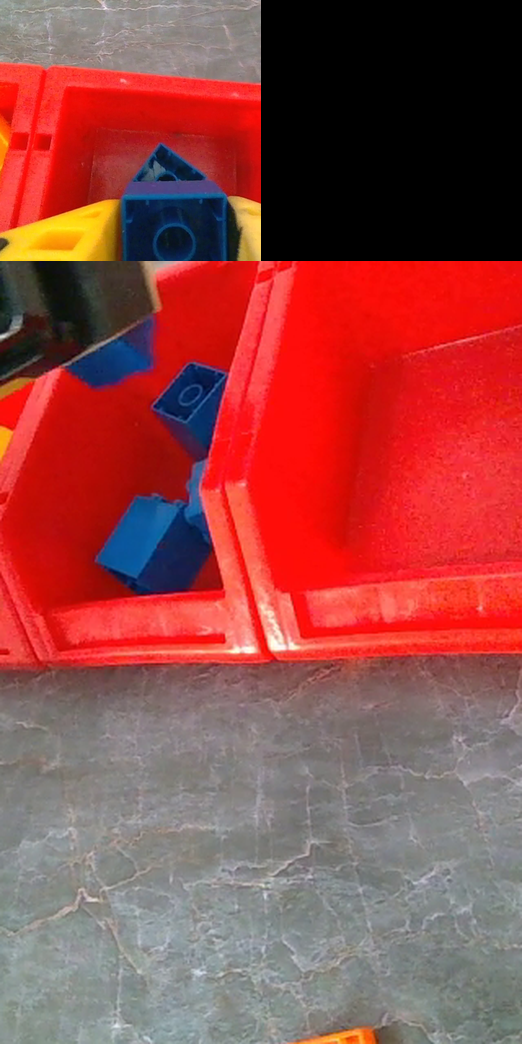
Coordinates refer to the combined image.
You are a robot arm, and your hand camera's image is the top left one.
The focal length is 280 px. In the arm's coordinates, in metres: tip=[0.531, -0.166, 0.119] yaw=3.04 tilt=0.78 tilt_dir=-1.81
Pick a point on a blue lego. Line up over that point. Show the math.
Blue lego: at (174, 237)
Where the gripper would land: (170, 213)
Gap right in the picture ≈ 0.001 m
Gap up in the picture ≈ -0.007 m
Picture right, in the arm's axes = (cos(yaw), sin(yaw)) = (cos(3.04), sin(3.04)) = (-0.995, 0.101)
Picture up, in the arm's axes = (-sin(yaw), cos(yaw)) = (-0.101, -0.995)
Move = gap right × picture right + gap up × picture up = 0.001 × (-0.995, 0.101) + (-0.007) × (-0.101, -0.995) = (0.000, 0.007) m
Target = tip + move = (0.531, -0.166) + (0.000, 0.007) = (0.531, -0.159) m
Distance to move = √(0.000² + 0.007²) = 0.007 m
Lined up to begin with (within 0.02 m)? 0.007 < 0.02, so yes
